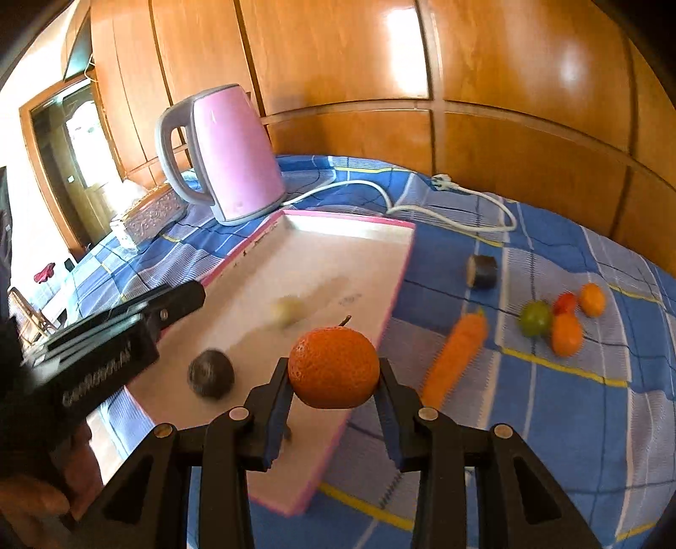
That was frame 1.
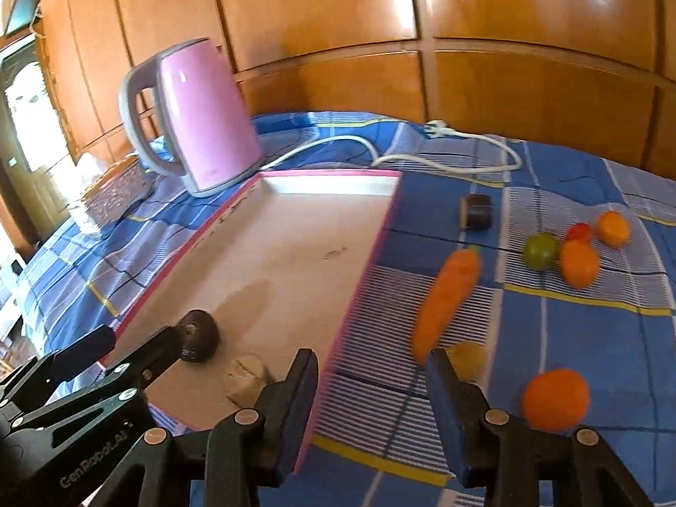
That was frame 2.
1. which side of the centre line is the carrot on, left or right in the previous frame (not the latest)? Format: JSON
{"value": "right"}
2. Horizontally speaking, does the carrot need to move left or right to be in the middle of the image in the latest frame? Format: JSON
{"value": "left"}
